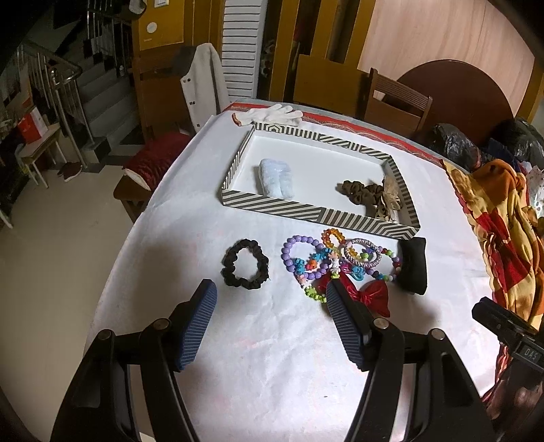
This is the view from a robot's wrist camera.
Is the black scrunchie's width under 6 in? Return a boolean.
=> True
Find the depth of the white glove located at column 284, row 115. Report lengths in inches.
=> 20.3 in.
The red bow located at column 373, row 295 from the white glove located at column 284, row 115, distance (inches)?
=> 19.4 in.
